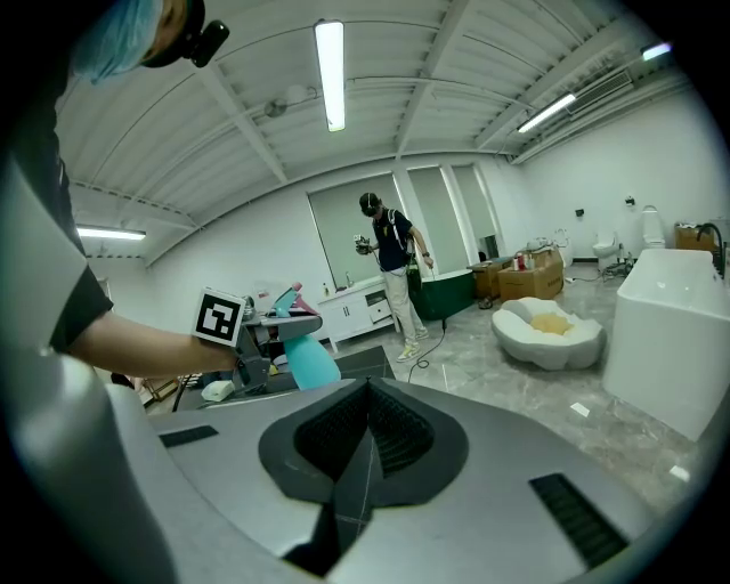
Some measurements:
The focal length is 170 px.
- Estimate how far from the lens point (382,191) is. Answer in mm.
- 2772 mm
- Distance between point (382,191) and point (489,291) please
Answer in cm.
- 241.0 cm
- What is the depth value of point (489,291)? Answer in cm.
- 225.9 cm
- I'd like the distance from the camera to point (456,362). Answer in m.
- 1.387 m
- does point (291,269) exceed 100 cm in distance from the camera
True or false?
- true
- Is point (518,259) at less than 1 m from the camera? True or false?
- false
